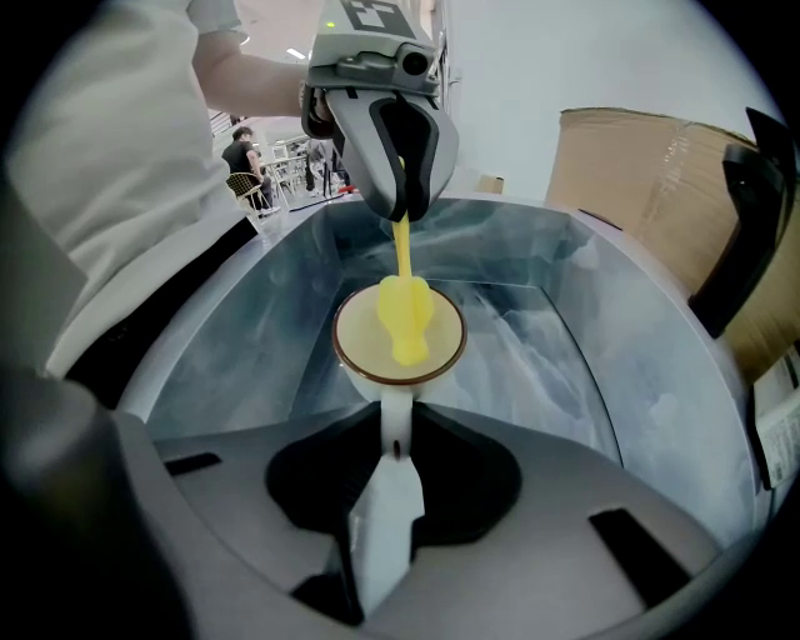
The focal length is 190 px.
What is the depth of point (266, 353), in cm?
13.0
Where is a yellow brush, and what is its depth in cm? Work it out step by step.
Pixel: (403, 319)
Edge pixels: (380, 291), (430, 291)
Size in pixels = 430 - 380 = 50 px
True size ≈ 3.3 cm
Distance from the camera = focal length × true size / size in pixels = 190 × 3.3 / 50 = 12.5 cm
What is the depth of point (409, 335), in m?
0.113
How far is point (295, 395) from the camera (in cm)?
16.6
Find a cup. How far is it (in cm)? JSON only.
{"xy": [359, 353], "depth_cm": 10.9}
